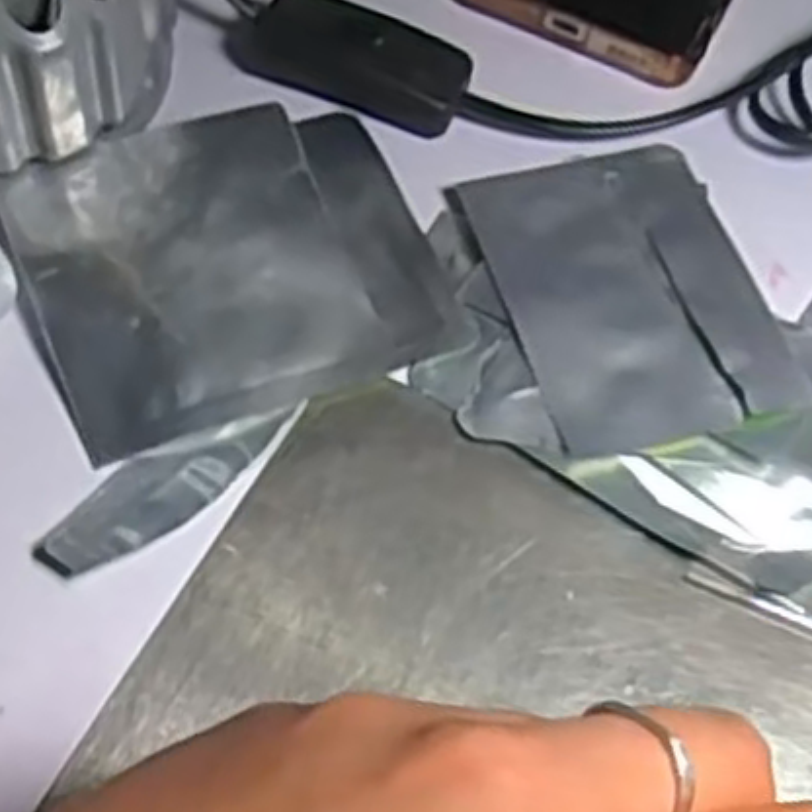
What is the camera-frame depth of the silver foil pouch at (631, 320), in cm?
32.6
